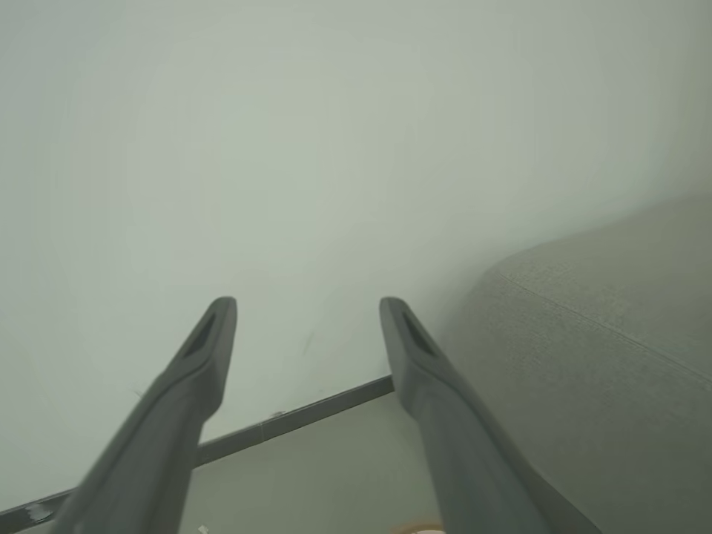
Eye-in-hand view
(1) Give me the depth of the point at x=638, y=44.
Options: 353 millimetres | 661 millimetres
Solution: 661 millimetres
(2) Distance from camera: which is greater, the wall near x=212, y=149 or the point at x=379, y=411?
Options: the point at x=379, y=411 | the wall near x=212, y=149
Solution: the point at x=379, y=411
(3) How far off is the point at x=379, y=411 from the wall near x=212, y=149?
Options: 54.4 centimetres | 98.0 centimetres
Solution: 54.4 centimetres
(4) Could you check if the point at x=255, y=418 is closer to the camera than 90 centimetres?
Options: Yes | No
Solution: Yes
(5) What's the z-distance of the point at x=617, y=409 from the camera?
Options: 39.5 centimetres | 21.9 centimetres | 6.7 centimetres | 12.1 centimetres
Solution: 39.5 centimetres
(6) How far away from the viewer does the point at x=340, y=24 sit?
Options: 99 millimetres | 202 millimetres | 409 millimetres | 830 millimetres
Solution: 409 millimetres
